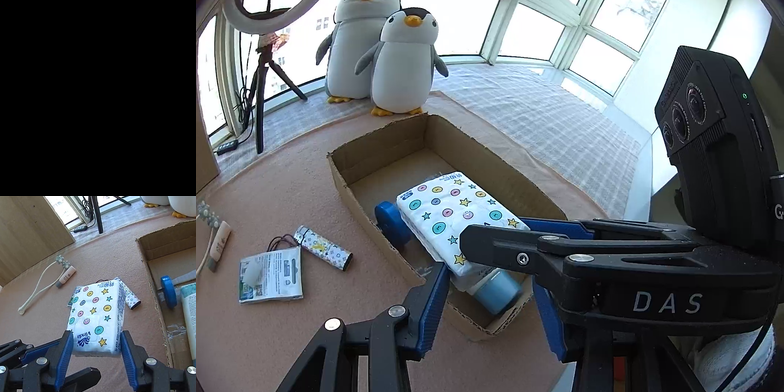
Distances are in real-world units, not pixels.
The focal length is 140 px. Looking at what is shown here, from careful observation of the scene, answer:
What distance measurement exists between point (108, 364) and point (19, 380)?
18.2cm

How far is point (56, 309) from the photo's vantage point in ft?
1.159

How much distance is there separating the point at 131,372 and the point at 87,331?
0.055 metres

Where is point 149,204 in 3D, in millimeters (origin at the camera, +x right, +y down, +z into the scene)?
(184, -319, 406)

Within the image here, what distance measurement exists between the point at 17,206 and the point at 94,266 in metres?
0.388

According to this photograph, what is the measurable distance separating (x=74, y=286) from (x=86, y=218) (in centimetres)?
33.5

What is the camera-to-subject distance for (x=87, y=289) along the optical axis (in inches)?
5.72

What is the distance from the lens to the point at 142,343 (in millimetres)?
209

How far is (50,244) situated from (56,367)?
0.529 meters

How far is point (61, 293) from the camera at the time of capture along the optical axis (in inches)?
14.82

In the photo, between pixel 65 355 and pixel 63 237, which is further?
pixel 63 237

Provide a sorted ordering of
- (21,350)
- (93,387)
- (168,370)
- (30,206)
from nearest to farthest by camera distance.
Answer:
(168,370) → (21,350) → (93,387) → (30,206)

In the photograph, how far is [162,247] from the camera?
10.03 inches

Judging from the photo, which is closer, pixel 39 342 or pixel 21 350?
pixel 21 350

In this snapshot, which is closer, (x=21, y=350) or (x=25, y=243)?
(x=21, y=350)

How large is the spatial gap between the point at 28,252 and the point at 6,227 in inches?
6.15

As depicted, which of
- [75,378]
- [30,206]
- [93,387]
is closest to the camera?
[75,378]

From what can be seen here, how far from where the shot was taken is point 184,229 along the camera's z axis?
0.218m

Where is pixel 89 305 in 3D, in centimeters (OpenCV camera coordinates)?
(-0.8, 1.1, 13.3)

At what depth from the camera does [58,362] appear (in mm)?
76

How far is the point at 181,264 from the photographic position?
237 millimetres

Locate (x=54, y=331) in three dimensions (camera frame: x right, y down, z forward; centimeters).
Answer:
(-10.2, 8.8, 31.5)

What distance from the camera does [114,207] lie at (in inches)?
19.77
